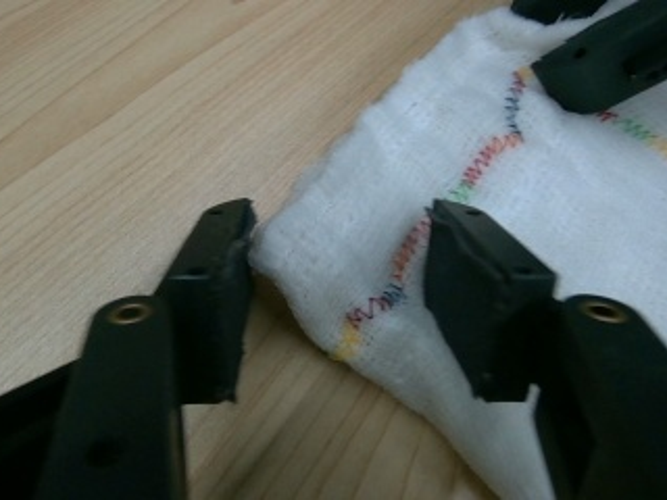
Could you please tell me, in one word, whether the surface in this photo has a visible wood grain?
Yes
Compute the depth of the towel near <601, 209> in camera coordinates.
Roughly 4.3 inches from the viewpoint.
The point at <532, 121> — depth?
I'd estimate 4.5 inches.
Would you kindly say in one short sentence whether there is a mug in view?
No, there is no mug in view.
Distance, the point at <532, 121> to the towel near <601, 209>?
I get 1.1 inches.
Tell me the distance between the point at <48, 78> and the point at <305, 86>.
It comes to 2.9 inches.
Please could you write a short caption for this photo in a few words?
Robot gripper at a white cloth's corner
